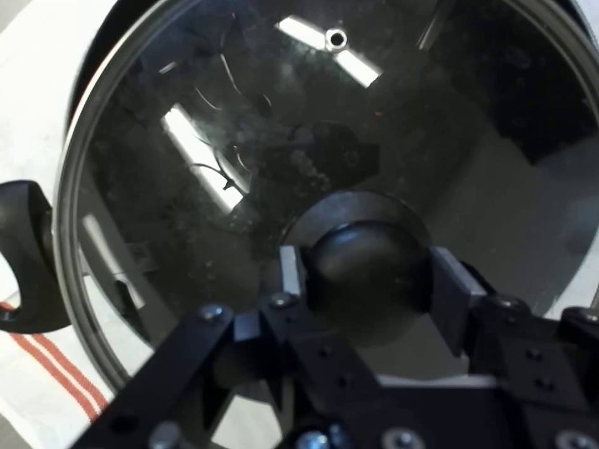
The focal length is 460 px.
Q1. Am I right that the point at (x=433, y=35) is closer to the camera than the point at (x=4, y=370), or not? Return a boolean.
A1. true

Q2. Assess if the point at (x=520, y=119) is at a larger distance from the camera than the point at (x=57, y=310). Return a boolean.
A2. false

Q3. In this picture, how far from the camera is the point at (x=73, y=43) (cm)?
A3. about 28.7 cm

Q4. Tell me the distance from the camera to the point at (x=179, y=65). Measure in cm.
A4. about 18.8 cm

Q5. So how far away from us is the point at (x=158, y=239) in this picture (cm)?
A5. about 20.3 cm

